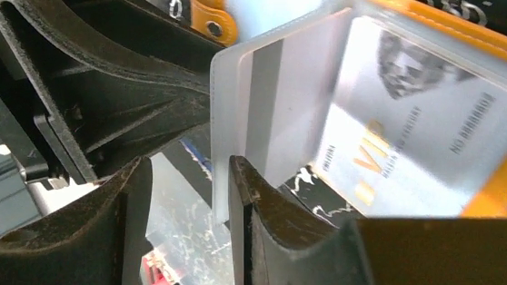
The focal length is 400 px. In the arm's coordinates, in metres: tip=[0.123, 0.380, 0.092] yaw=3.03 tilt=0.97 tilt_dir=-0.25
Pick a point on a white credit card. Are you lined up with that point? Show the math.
White credit card: pixel (435, 108)
Going straight down, the gripper lands at: (325, 88)
Error right in the picture ≈ 0.050 m
Error up in the picture ≈ 0.030 m (measured parallel to the ground, though from here the point appears below the landing spot)
Picture right, in the arm's axes = (cos(yaw), sin(yaw)) = (cos(3.03), sin(3.03)) = (-0.994, 0.111)
Picture up, in the arm's axes = (-sin(yaw), cos(yaw)) = (-0.111, -0.994)
Move = error right × picture right + error up × picture up = 0.050 × (-0.994, 0.111) + 0.030 × (-0.111, -0.994) = (-0.053, -0.024) m
New position = tip + move = (0.123, 0.380) + (-0.053, -0.024) = (0.070, 0.356) m
Distance to move = √((-0.053)² + (-0.024)²) = 0.058 m
Lined up (within 0.02 m)? 0.058 ≥ 0.02, so no
